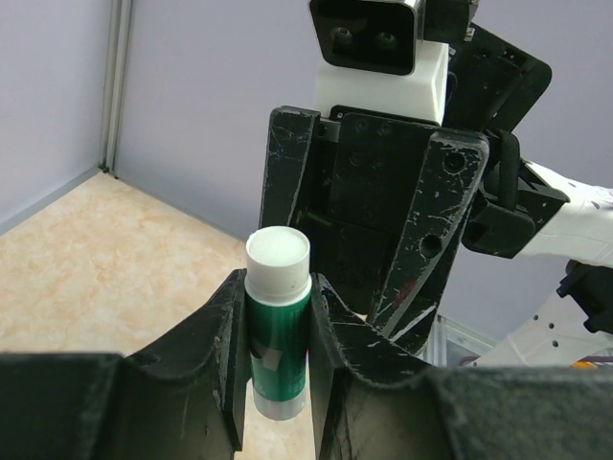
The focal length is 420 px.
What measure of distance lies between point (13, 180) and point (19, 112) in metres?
0.122

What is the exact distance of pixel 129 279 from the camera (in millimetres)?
677

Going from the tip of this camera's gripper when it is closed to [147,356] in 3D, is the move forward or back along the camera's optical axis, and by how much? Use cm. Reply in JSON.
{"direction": "back", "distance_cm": 7.5}

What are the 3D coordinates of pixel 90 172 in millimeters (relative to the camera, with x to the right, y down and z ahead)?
(-461, -124, 849)

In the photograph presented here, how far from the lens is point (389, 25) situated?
0.507ft

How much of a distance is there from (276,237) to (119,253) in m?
0.679

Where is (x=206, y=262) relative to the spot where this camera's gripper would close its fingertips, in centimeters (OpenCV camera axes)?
(-18.0, 4.2, 62.5)

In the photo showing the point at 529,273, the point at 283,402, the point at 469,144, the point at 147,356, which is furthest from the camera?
the point at 529,273

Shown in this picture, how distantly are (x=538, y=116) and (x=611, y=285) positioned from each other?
12.89 inches

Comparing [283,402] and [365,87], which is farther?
[365,87]

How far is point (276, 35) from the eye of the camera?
694 mm

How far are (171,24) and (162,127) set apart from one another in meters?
0.203

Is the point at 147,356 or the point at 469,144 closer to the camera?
the point at 147,356

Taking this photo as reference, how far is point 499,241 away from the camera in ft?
0.900

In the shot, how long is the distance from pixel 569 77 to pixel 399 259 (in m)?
0.614

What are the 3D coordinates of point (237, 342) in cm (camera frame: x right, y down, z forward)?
(-1.8, 2.8, 10.3)

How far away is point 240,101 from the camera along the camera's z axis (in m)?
0.768

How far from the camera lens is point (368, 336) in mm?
91

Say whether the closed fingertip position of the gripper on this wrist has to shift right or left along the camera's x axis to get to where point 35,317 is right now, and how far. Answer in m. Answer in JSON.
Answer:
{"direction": "left", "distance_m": 0.379}

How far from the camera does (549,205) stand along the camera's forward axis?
28.6 cm

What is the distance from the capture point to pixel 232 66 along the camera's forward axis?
738 millimetres

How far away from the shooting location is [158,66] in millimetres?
769

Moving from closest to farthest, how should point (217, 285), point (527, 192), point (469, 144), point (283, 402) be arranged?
1. point (283, 402)
2. point (469, 144)
3. point (527, 192)
4. point (217, 285)

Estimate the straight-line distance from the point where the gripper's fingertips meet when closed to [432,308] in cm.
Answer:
8.1

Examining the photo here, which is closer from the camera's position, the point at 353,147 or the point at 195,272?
the point at 353,147

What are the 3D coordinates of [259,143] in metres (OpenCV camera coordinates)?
(-0.094, -0.168, 0.802)

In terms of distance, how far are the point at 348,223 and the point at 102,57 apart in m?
0.747
